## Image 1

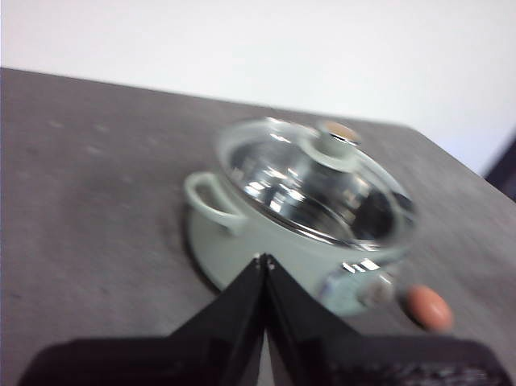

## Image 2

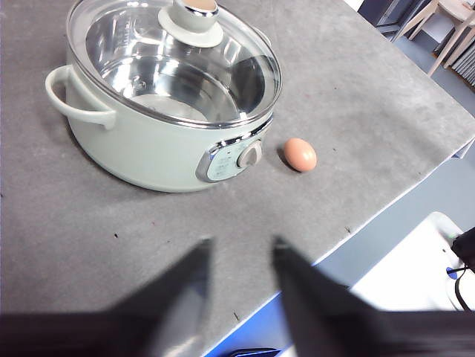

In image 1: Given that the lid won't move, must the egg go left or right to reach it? left
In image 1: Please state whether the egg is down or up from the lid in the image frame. down
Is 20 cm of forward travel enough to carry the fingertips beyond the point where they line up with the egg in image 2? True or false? false
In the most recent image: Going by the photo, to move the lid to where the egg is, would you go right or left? right
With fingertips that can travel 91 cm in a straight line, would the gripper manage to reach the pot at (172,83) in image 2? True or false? true
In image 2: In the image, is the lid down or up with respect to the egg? up
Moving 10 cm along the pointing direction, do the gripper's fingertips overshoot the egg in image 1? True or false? false
